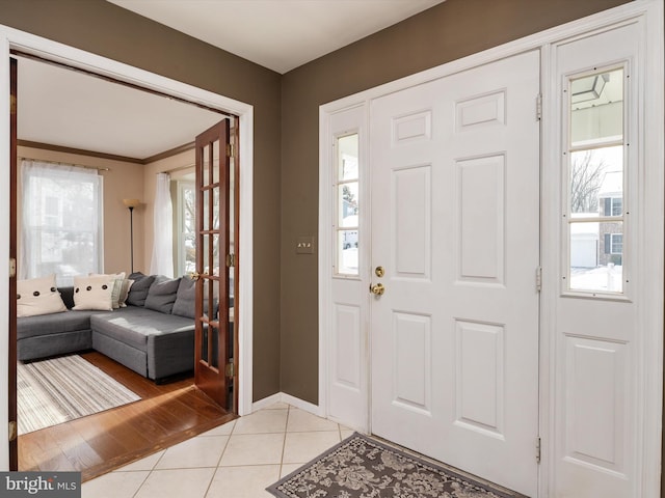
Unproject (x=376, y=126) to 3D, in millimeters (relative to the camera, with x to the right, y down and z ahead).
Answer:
(273, -760, 2396)

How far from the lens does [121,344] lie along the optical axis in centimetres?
383

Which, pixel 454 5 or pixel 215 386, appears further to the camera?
pixel 215 386

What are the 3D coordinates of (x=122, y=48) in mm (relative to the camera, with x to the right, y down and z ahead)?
(-1150, -1099, 2121)

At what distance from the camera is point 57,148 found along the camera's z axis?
17.4 feet

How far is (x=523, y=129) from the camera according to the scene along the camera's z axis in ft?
6.01

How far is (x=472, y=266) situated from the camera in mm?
2008

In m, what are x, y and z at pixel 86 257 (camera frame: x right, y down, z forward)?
(-3.50, 0.13, 5.53)

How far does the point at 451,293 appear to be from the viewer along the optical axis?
2082 millimetres

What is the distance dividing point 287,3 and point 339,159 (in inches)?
37.4

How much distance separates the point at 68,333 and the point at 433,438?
4.00 meters

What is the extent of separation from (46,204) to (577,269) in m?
6.04

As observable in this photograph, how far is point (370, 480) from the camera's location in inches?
78.0

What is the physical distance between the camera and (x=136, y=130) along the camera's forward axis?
4609mm

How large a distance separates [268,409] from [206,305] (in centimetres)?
100

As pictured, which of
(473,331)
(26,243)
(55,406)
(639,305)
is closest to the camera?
(639,305)

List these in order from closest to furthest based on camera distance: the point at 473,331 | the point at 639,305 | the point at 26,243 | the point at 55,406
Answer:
the point at 639,305 < the point at 473,331 < the point at 55,406 < the point at 26,243

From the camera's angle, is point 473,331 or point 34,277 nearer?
point 473,331

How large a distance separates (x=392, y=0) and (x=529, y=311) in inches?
69.4

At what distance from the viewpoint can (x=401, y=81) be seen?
2.27 meters

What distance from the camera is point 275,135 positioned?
296 cm

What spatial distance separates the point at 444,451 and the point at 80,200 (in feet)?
18.6

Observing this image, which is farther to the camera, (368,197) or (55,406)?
(55,406)
